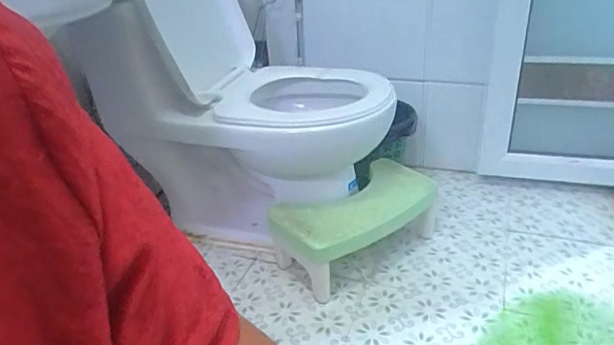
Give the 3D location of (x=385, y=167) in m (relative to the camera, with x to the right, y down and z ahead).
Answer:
(0.220, -0.014, 1.358)

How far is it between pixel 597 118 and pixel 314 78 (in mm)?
756

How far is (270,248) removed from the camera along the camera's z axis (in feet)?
4.26

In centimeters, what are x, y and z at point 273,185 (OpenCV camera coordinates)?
(-8.8, 3.4, 127.2)

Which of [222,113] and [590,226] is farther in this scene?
[590,226]

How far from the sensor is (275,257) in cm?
129.0

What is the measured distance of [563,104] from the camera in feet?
4.19

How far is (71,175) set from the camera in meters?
0.22

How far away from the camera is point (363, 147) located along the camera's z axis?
1062 mm

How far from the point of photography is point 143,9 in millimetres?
1088

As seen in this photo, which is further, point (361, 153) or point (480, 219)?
point (480, 219)

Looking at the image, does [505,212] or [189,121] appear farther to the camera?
[505,212]

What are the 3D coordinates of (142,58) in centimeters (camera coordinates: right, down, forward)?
(-38.8, -26.9, 113.8)

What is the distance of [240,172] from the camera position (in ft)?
4.45

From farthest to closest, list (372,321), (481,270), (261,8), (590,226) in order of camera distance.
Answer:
(261,8)
(590,226)
(481,270)
(372,321)

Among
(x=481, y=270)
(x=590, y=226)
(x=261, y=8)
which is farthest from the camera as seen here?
(x=261, y=8)

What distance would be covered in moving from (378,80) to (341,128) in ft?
0.79

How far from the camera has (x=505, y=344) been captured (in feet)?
3.21

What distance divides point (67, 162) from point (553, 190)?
1491 mm

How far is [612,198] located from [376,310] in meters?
0.81

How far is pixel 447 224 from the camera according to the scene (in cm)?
135.9

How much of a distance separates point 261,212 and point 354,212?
0.32 m

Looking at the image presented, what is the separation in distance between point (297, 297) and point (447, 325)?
34.5 cm
